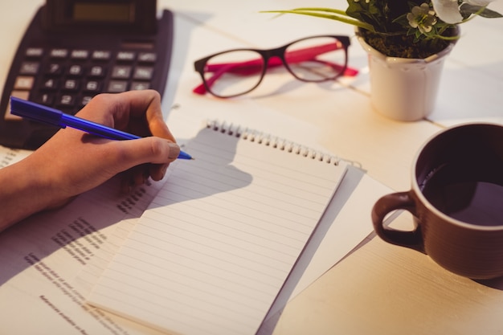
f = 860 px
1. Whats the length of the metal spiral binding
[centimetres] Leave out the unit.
11.1
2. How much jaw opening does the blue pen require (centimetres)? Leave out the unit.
0.9
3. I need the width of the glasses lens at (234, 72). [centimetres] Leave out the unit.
5.4
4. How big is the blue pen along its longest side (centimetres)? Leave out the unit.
13.7
